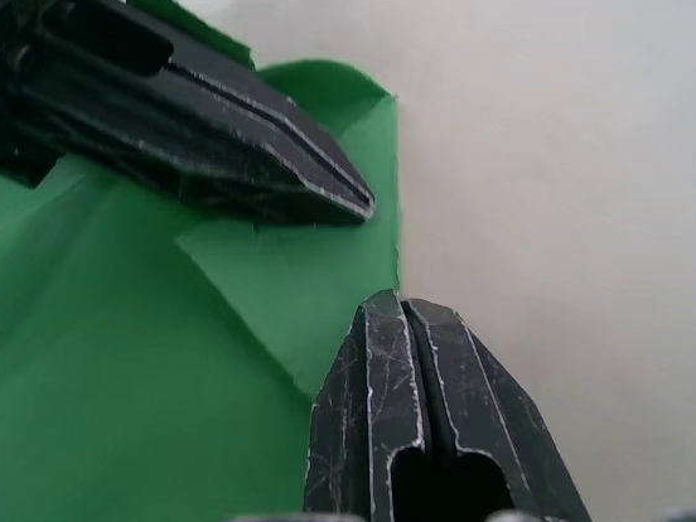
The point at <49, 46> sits 0.099 metres from the camera.
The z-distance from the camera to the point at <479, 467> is 0.057 metres.
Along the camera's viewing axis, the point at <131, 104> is 0.100 metres out.
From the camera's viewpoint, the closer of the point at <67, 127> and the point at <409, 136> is the point at <67, 127>.
